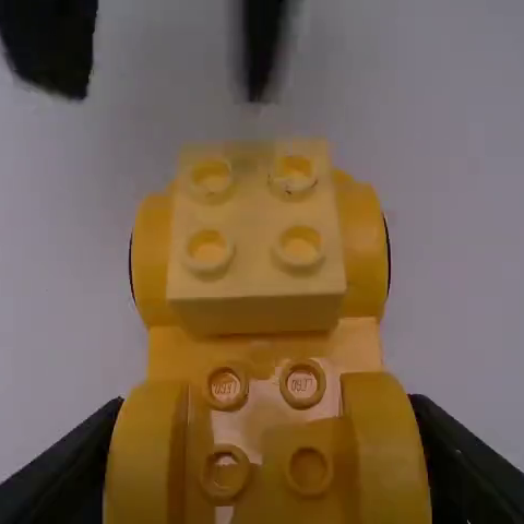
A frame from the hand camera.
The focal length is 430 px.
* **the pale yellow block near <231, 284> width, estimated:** 0.031 m.
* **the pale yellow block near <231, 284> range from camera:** 0.075 m.
